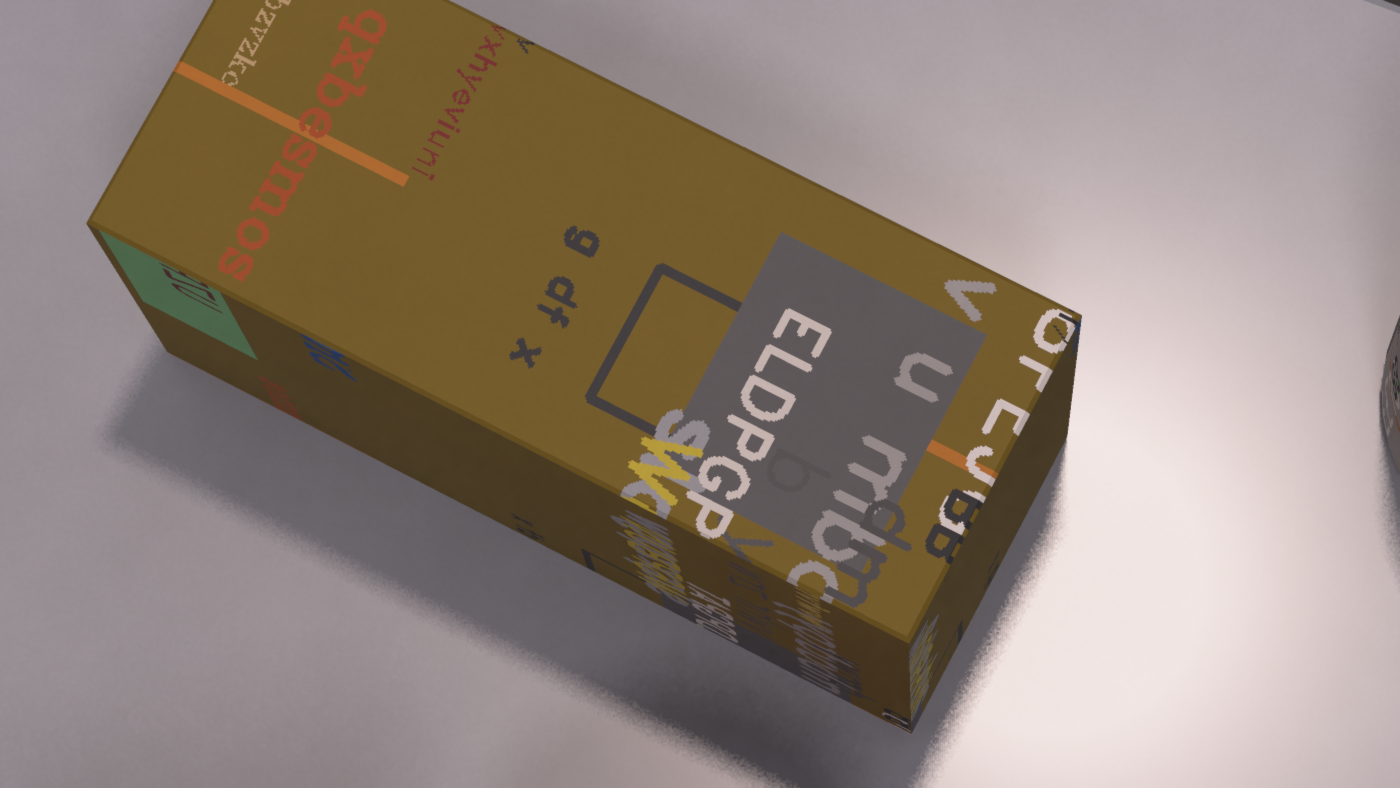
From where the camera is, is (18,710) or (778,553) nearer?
(778,553)

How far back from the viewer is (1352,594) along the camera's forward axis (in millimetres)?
918

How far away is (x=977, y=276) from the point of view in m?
0.838

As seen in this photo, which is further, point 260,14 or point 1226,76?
point 1226,76

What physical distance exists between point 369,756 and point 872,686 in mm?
99

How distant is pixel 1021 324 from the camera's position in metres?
0.836

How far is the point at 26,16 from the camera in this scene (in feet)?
3.134

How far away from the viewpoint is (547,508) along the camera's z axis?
2.899ft

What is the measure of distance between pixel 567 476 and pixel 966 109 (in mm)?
142

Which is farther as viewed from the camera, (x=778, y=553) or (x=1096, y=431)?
(x=1096, y=431)

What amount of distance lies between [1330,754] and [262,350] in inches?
8.19

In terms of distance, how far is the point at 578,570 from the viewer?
3.038 ft

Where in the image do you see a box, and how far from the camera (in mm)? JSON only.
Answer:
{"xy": [598, 327], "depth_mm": 839}

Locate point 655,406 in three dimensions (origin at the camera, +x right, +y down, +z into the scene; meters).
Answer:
(-0.007, 0.002, 0.835)

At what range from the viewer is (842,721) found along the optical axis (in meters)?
0.917

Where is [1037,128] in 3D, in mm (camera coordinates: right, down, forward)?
(64, -50, 941)

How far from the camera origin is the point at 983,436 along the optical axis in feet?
2.728

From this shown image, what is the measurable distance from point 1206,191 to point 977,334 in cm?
11.6
